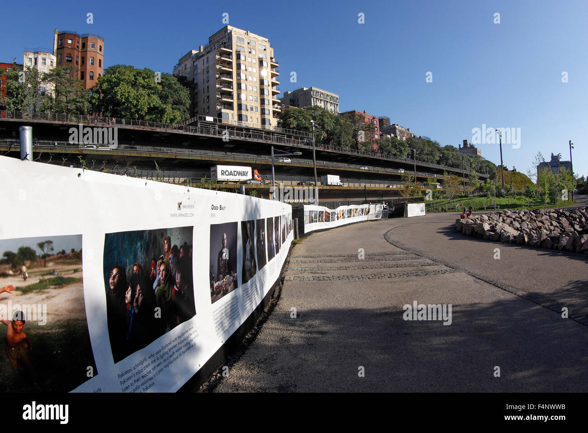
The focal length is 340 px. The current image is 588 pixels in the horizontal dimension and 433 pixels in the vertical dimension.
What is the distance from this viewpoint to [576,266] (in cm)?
1005

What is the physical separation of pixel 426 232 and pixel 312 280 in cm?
1535

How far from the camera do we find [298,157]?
77375 mm

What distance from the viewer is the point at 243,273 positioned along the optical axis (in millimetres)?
5992

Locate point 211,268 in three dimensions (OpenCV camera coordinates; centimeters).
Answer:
(-113, 71, 462)

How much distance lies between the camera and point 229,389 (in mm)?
4016

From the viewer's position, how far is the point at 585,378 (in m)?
3.92

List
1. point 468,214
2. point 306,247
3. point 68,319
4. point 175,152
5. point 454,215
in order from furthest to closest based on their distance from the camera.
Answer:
1. point 175,152
2. point 454,215
3. point 468,214
4. point 306,247
5. point 68,319

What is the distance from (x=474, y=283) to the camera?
8.95 metres

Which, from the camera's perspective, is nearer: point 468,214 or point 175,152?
point 468,214

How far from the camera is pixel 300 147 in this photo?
74875 mm

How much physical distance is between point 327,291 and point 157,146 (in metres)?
56.9

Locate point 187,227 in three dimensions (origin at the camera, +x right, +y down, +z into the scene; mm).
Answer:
(-1261, 131, 3988)

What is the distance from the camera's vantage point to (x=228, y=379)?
14.1 ft

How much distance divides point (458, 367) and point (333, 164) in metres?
74.4

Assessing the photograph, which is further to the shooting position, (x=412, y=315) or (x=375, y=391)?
(x=412, y=315)

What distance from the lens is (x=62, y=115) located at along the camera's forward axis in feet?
157

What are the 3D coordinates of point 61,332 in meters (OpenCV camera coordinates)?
(-1.52, 0.76, 2.21)

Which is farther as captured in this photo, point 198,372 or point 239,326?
point 239,326

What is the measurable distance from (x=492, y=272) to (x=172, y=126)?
5749 centimetres

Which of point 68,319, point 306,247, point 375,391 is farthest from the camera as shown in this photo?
point 306,247

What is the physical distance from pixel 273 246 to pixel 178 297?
6076 mm

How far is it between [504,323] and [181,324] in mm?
5485
